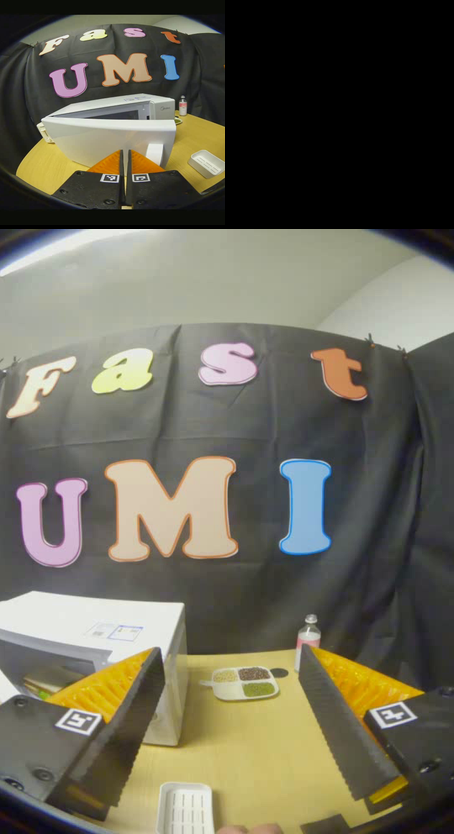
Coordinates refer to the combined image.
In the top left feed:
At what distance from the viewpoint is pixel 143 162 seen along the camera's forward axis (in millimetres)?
99

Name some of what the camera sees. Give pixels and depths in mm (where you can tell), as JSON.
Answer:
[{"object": "white handle", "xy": [155, 153], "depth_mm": 121}, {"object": "wooden table", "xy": [208, 134], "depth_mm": 315}, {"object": "toaster", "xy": [44, 134], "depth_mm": 484}, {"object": "empty white tray", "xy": [207, 162]}, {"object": "small bottle", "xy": [183, 106], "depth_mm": 597}]

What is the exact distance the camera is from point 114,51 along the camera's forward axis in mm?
594

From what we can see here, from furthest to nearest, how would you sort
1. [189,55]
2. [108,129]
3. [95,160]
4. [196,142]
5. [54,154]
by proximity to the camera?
[189,55] > [54,154] > [196,142] > [95,160] > [108,129]

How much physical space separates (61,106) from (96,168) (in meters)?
0.708

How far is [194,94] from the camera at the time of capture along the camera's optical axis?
2.090ft

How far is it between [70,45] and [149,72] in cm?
64.2

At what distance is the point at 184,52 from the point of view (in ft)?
1.736

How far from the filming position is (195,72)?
0.576m

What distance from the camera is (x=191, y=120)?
1.671 ft

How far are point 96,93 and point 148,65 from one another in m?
0.442

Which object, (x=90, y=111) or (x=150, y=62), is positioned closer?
(x=90, y=111)

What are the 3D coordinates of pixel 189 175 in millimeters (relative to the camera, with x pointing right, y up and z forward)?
(210, -207, 167)

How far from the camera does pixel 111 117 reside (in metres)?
0.289

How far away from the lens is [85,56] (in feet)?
1.922

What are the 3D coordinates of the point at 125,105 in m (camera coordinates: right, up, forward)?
(0.036, 0.023, 0.280)

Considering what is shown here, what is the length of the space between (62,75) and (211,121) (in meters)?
1.258

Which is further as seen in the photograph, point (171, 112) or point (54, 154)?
point (54, 154)
